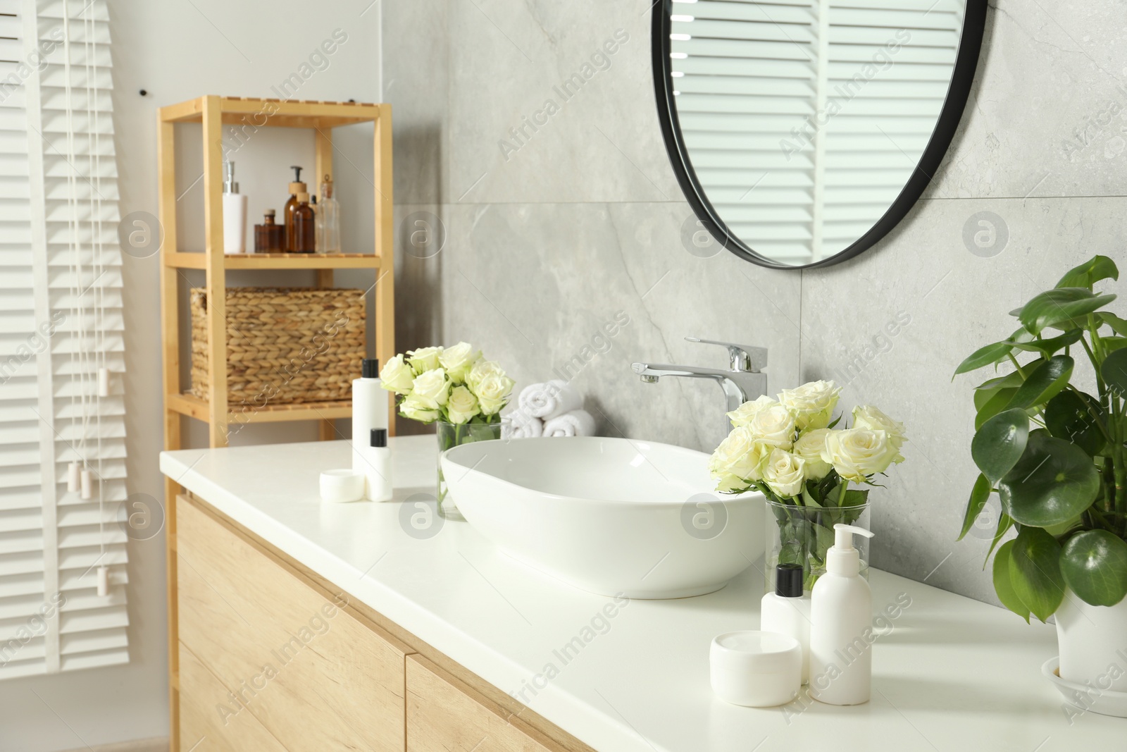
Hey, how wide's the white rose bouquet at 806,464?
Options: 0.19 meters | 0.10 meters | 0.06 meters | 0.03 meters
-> 0.19 meters
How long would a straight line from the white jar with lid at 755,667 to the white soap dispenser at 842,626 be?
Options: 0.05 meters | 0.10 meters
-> 0.10 meters
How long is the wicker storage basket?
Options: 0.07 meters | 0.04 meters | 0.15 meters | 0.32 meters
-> 0.32 meters
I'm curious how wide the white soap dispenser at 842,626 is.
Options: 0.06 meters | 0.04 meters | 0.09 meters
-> 0.06 meters
